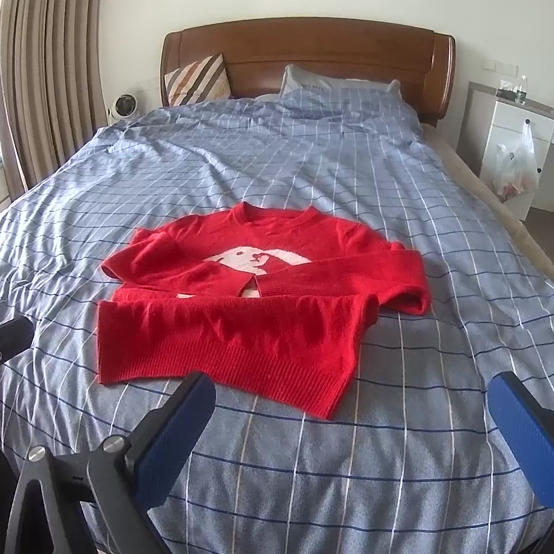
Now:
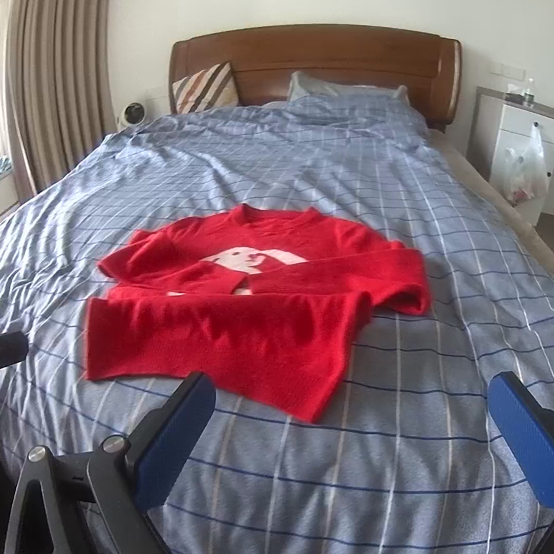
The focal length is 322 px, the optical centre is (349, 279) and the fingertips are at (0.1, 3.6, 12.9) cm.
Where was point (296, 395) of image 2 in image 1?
[310, 393]
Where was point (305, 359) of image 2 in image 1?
[316, 358]
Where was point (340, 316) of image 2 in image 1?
[349, 317]
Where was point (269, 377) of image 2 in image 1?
[283, 377]
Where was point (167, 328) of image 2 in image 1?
[179, 330]
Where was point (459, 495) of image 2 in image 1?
[461, 482]
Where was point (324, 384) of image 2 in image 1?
[336, 382]
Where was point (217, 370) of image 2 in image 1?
[231, 370]
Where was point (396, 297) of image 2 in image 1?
[398, 298]
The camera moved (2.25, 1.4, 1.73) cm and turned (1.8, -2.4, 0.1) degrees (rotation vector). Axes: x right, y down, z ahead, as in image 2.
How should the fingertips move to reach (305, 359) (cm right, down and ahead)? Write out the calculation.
In image 1: (316, 358)
Lens distortion: small
With the camera's turn undone = (316, 358) rotated by (-1.8, 2.4, -0.1) degrees = (330, 369)
Parallax in x = 330 - 305 = 25 px
Pixels from centre = 330 - 349 = -19 px
Depth = (focal length × move right - pixels from centre × move ahead) / parallax = (322 × 2.25 - (-19) × 1.73) / 25 = (724.5 - (-32.87)) / 25 = 757.37 / 25 = 30.3 cm
Right of the camera ≈ -4.3 cm
Down from the camera ≈ 7.7 cm
From the fingertips = (right, down, depth) - fingertips = (-4.3, 7.7, 30.3) - (0.1, 3.6, 12.9) = (-4.4, 4.1, 17.4) cm
Between the fingers? no
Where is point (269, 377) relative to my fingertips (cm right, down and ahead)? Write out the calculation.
In image 1: (283, 377)
Lens distortion: small
With the camera's turn undone = (283, 377) rotated by (-1.8, 2.4, -0.1) degrees = (297, 387)
Parallax in x = 297 - 269 = 28 px
Pixels from centre = 297 - 349 = -52 px
Depth = (focal length × move right - pixels from centre × move ahead) / parallax = (322 × 2.25 - (-52) × 1.73) / 28 = (724.5 - (-89.96)) / 28 = 814.46 / 28 = 29.1 cm
Right of the camera ≈ -7.7 cm
Down from the camera ≈ 9.4 cm
From the fingertips = (right, down, depth) - fingertips = (-7.7, 9.4, 29.1) - (0.1, 3.6, 12.9) = (-7.8, 5.8, 16.2) cm
Between the fingers? no
